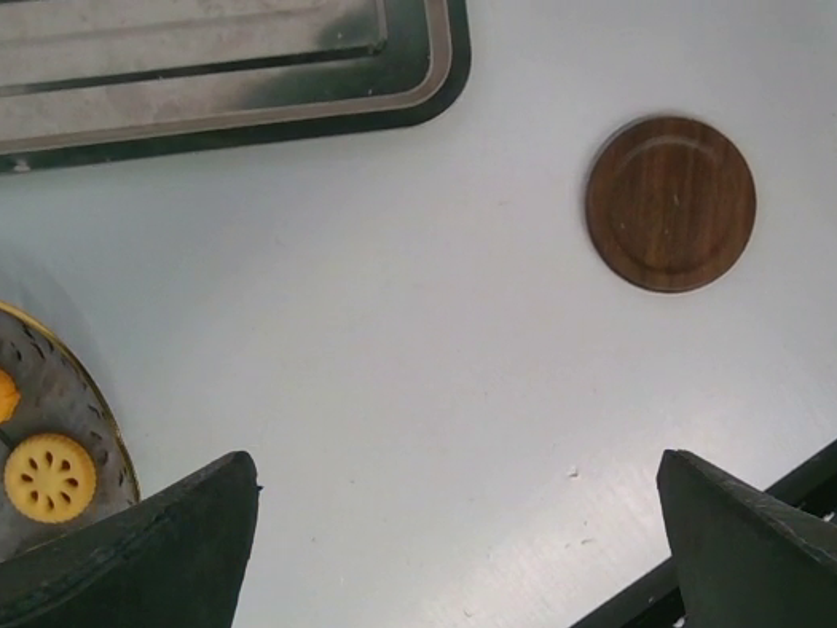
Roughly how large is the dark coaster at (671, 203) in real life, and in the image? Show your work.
Actual size ≈ 9.0 cm
Opposite edges: (649, 289), (692, 119)
Size in the image = sqrt((692 - 649)^2 + (289 - 119)^2) = 175 px
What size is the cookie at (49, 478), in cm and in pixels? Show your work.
Actual size ≈ 4.5 cm
Opposite edges: (5, 478), (96, 478)
Size in the image = 96 - 5 = 91 px
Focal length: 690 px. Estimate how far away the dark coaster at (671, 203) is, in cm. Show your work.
Distance from the camera = focal length * actual size / size in the image = 690 * 9.0 / 175 = 35.5 cm
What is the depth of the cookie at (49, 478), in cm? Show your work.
Distance from the camera = focal length * actual size / size in the image = 690 * 4.5 / 91 = 34.1 cm
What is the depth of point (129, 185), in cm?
34.6
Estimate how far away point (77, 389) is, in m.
0.348
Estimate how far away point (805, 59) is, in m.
0.355
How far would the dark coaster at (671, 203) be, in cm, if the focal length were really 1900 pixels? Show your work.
Distance from the camera = focal length * actual size / size in the image = 1900 * 9.0 / 175 = 97.7 cm
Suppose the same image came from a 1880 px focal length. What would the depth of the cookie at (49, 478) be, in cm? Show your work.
Distance from the camera = focal length * actual size / size in the image = 1880 * 4.5 / 91 = 93.0 cm
